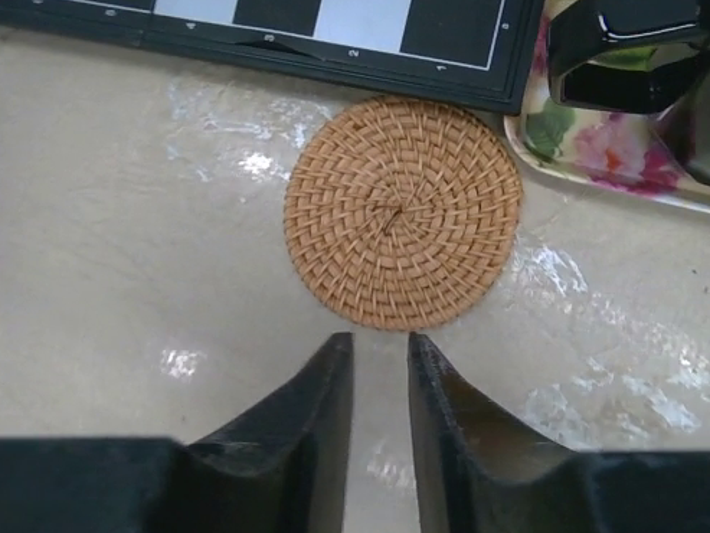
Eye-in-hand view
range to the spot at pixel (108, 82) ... 267 mm
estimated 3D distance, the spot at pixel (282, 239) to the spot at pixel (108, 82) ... 112 mm
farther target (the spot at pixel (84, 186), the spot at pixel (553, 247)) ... The spot at pixel (84, 186)
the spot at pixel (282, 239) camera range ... 248 mm
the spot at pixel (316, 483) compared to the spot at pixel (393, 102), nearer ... The spot at pixel (316, 483)
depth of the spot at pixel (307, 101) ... 251 mm
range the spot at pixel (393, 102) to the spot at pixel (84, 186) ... 147 mm
